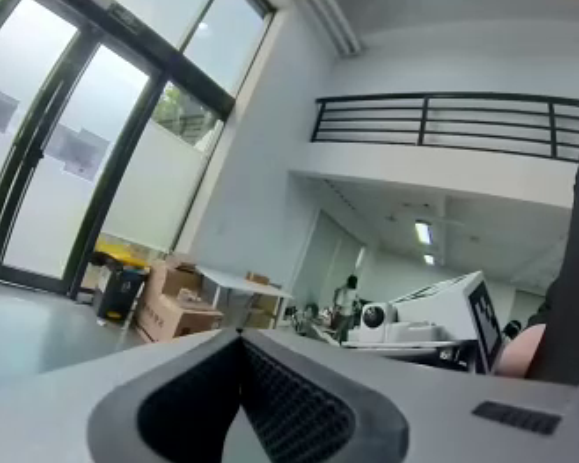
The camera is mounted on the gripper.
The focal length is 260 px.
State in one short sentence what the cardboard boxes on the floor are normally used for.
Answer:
They are used for packing, storing and shipping goods.
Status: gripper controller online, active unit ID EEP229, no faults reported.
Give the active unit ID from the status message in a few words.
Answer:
Unit ID EEP229
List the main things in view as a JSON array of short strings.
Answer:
["glass doors", "bin", "cardboard boxes", "white table", "balcony railing", "ceiling lights", "person", "white device with a round dark lens", "gripper fingers"]
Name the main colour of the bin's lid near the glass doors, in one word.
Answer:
Yellow
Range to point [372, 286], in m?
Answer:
6.74 m
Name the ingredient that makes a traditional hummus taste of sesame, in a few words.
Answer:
Tahini, a sesame paste
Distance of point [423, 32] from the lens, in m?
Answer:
3.17 m
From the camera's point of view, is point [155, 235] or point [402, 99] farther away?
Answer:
point [402, 99]
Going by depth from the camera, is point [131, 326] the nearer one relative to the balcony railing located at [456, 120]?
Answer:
yes
